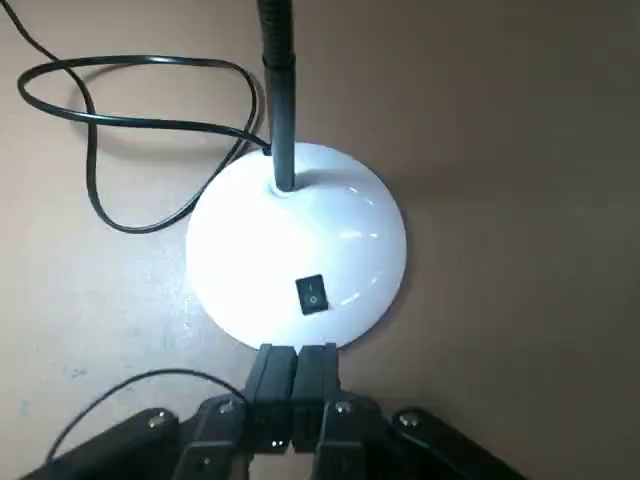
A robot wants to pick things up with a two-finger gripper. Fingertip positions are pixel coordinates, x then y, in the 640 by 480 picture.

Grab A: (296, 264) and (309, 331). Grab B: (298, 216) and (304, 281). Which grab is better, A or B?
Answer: A

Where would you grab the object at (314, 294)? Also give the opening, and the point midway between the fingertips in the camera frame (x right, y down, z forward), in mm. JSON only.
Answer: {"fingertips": [[281, 302], [344, 289]], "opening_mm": 38, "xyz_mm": [-6, 30, 229]}

